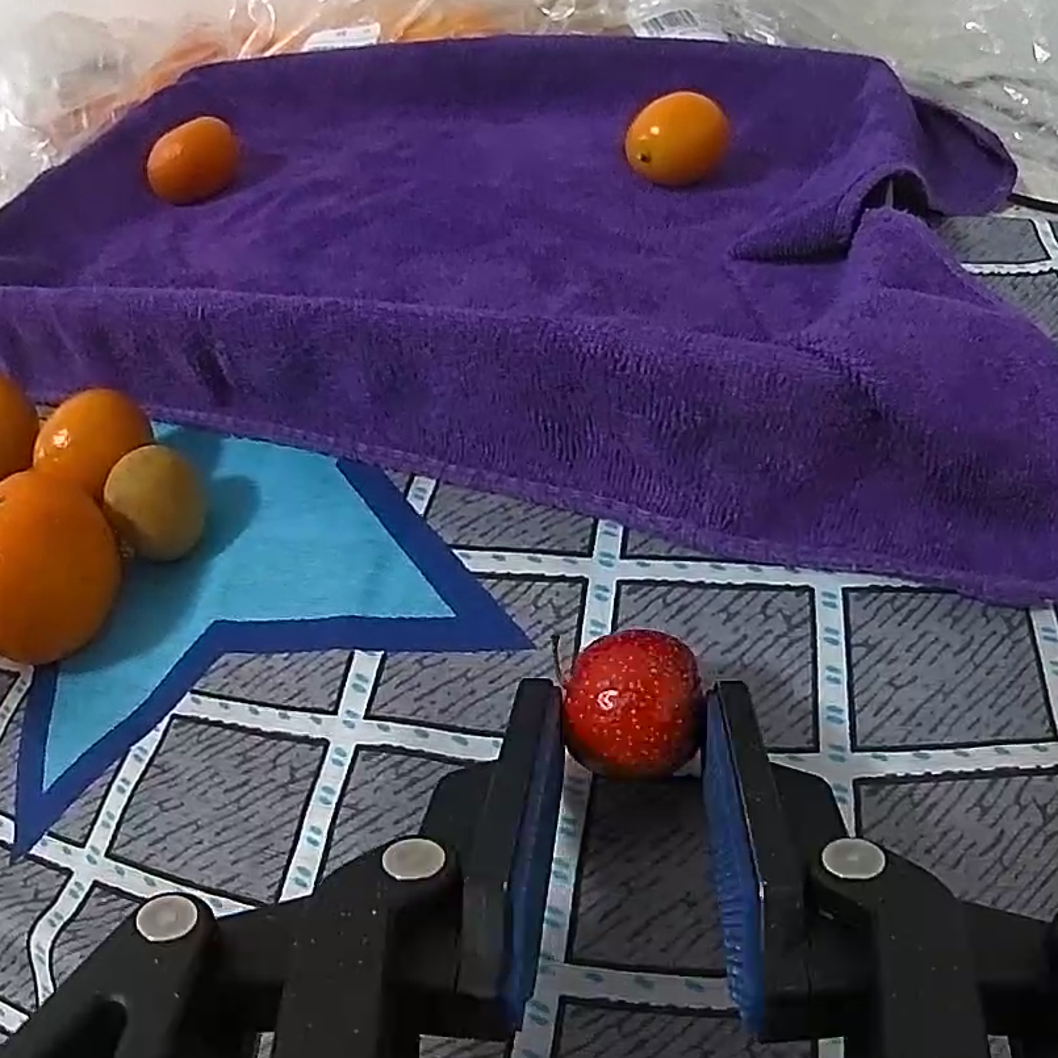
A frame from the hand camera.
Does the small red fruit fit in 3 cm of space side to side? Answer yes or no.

yes

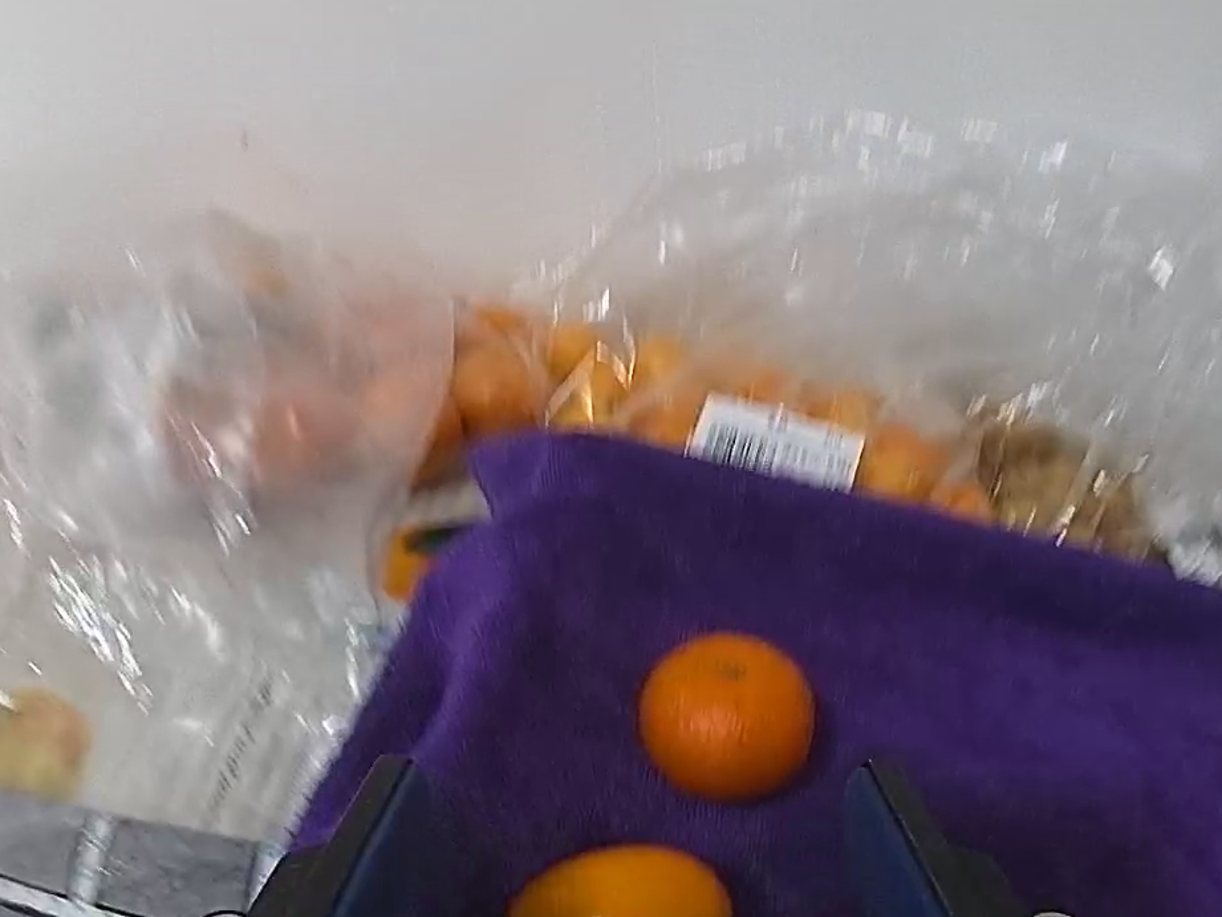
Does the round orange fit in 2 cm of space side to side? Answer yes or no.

no

